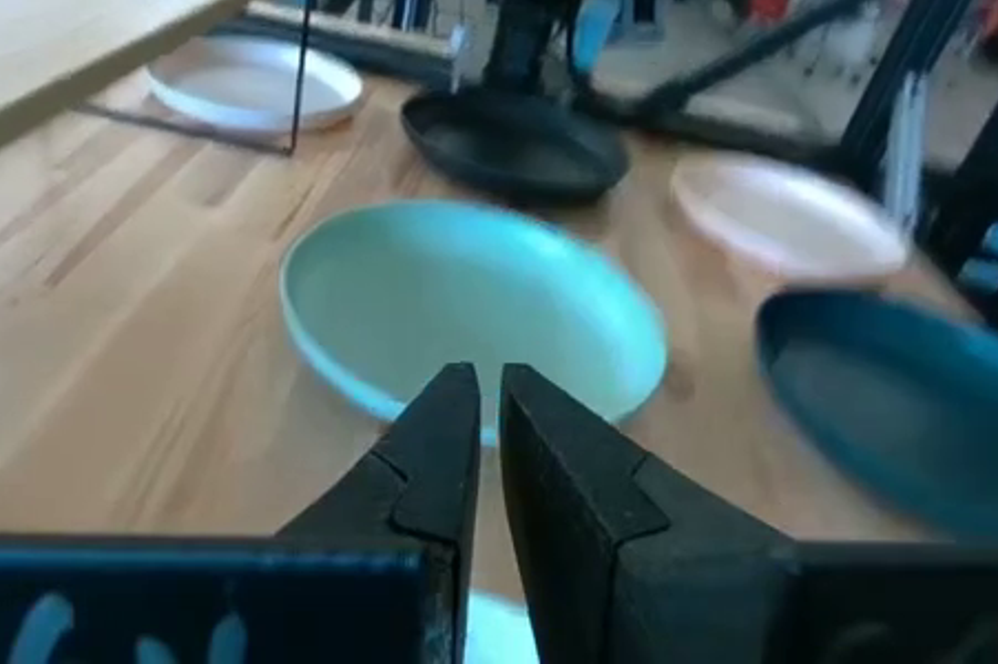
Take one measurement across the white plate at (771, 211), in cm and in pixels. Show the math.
True size ≈ 18.5 cm
Edge pixels: (674, 173), (900, 268)
Apparent size = √((900 − 674)² + (268 − 173)²) = 245 px
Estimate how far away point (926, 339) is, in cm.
44.6
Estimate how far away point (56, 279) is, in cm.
36.6
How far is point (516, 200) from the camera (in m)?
0.54
